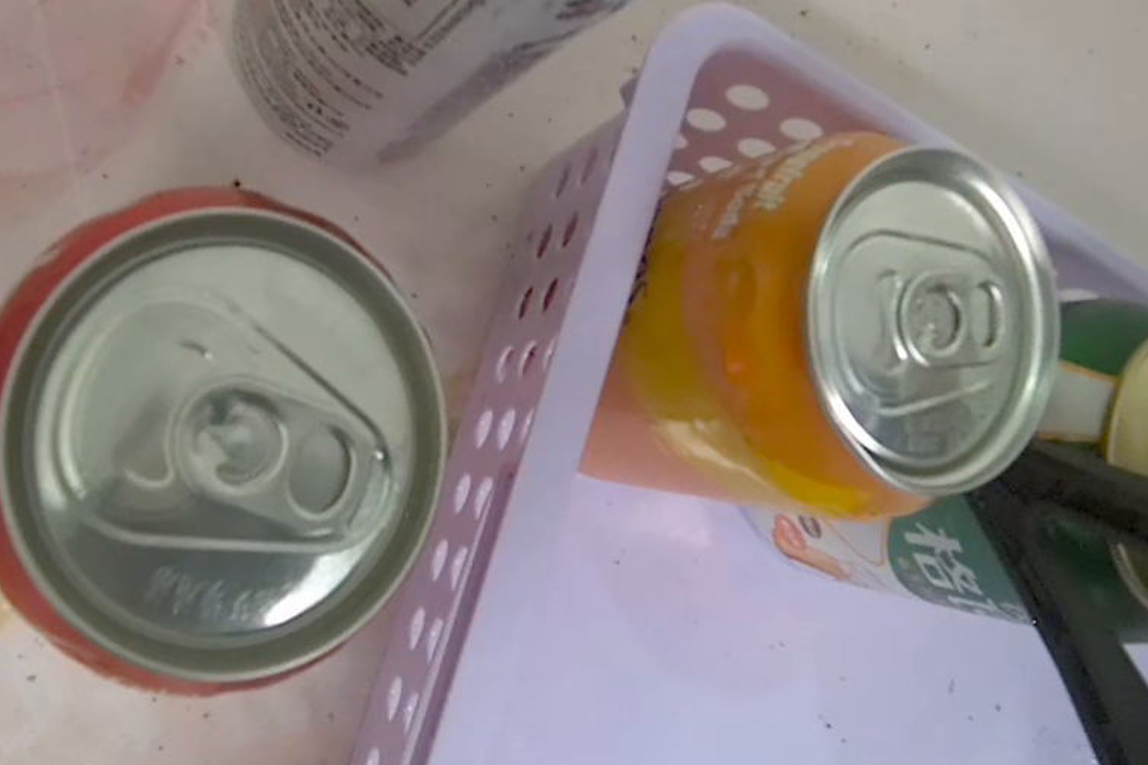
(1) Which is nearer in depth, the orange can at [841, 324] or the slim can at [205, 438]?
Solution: slim can
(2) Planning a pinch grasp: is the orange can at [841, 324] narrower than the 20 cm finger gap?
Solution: yes
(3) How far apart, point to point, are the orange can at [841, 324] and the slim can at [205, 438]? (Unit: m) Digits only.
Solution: 0.099
